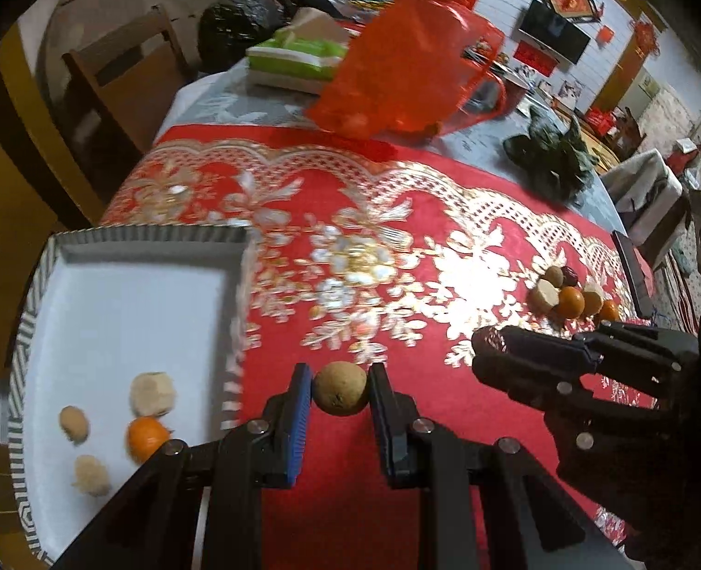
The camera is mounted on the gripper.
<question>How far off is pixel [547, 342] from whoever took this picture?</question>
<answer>0.113 meters</answer>
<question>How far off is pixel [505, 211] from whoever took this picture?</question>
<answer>0.290 meters</answer>
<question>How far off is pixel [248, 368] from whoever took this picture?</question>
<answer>0.180 meters</answer>
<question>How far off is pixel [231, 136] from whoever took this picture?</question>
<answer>0.281 meters</answer>
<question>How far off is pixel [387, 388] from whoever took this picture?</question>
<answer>0.098 meters</answer>
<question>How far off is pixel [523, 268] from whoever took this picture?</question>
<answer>0.257 meters</answer>
